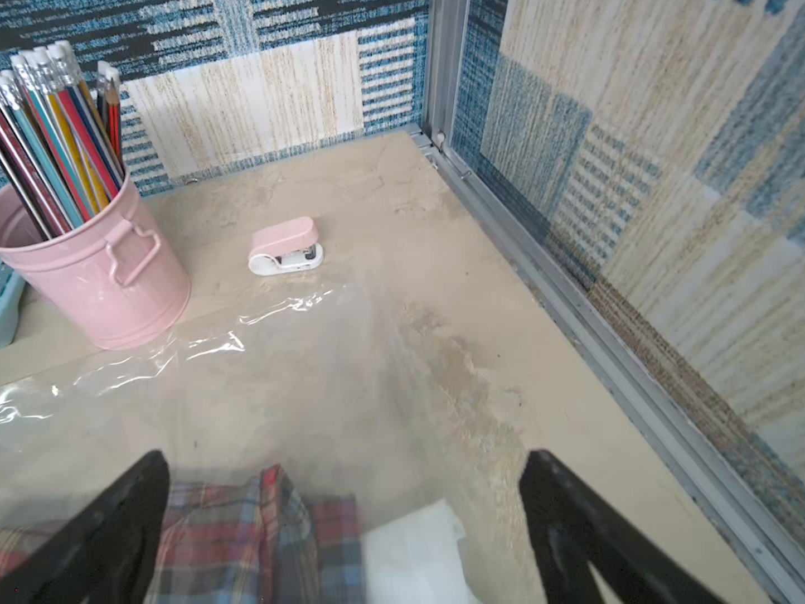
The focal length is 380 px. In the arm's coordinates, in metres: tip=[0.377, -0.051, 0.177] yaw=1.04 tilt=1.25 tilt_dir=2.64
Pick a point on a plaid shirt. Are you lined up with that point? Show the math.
Plaid shirt: pixel (255, 544)
Where the gripper would land, going straight down: (372, 582)
Gap right in the picture ≈ -0.056 m
Gap up in the picture ≈ 0.009 m
Picture right, in the arm's axes = (cos(yaw), sin(yaw)) = (cos(1.04), sin(1.04)) = (0.506, 0.862)
Picture up, in the arm's axes = (-sin(yaw), cos(yaw)) = (-0.862, 0.506)
Move = gap right × picture right + gap up × picture up = -0.056 × (0.506, 0.862) + 0.009 × (-0.862, 0.506) = (-0.036, -0.044) m
Goal = tip + move = (0.377, -0.051) + (-0.036, -0.044) = (0.341, -0.095) m
Length of the move = √((-0.036)² + (-0.044)²) = 0.057 m
Lined up (within 0.02 m)? 0.057 ≥ 0.02, so no
